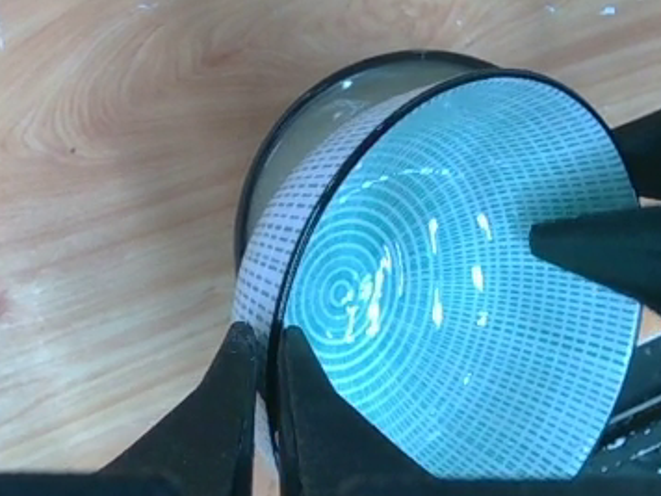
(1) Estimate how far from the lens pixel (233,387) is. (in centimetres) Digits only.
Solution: 10.9
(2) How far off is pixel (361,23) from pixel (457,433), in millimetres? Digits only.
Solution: 177
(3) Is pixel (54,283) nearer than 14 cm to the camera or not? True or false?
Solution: False.
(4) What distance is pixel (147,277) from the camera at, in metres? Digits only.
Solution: 0.300
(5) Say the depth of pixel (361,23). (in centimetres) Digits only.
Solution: 31.6
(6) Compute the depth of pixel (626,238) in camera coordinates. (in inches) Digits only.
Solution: 6.9
